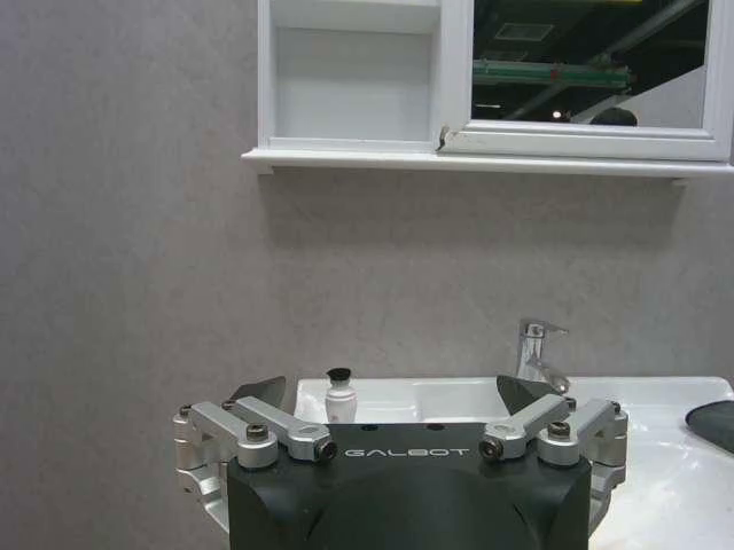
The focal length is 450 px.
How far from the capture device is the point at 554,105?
730mm

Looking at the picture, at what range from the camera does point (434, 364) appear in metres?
0.82

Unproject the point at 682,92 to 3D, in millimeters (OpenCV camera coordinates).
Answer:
(516, -309, 733)

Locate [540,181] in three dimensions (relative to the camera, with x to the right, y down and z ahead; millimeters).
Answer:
(309, -178, 807)

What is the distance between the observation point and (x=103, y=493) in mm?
805

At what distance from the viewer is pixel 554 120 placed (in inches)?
28.83

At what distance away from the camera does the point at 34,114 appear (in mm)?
740

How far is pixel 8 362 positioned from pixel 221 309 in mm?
376

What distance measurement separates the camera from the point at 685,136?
709mm

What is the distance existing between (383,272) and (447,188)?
0.19 m

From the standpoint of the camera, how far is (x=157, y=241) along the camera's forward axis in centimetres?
77.2

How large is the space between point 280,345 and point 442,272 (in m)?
0.32

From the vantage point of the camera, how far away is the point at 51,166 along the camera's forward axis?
74.9cm

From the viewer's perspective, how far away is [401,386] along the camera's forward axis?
79.7 cm

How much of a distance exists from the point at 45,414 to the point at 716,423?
112.7 cm

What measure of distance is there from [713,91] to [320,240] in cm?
67.4

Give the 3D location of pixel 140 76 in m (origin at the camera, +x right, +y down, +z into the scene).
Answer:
(-0.380, -0.342, 0.747)

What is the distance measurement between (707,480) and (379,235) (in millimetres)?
627
